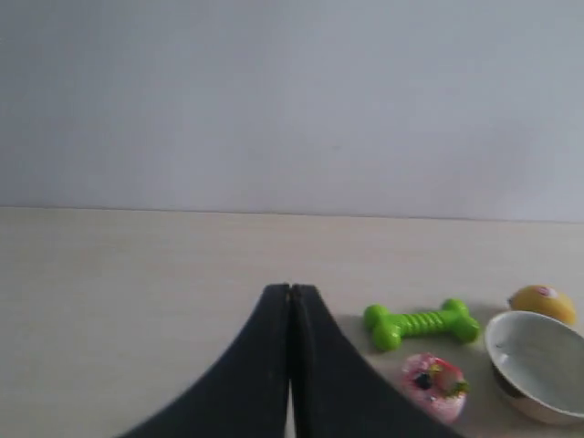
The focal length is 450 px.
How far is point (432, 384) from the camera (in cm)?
44.1
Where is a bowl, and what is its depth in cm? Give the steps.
Location: (539, 361)
Edges: (533, 312), (533, 418)
Size in pixels = 418 − 312 = 106 px
Physical size ≈ 12.0 cm
Distance = focal length × physical size / size in pixels = 450 × 12.0 / 106 = 50.9 cm
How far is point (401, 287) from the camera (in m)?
0.62
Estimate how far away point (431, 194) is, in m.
0.74
